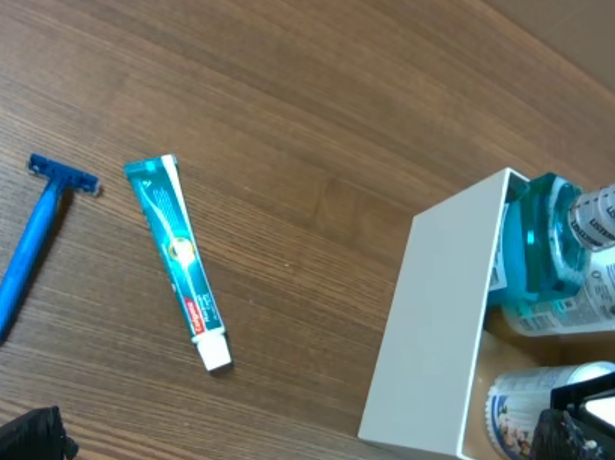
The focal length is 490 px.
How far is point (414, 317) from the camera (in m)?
0.338
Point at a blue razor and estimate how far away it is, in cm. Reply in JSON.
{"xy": [66, 178], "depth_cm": 29.3}
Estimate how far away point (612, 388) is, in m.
0.259
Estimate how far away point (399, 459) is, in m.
0.348
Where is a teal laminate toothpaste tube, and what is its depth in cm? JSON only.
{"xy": [151, 175], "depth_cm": 31.7}
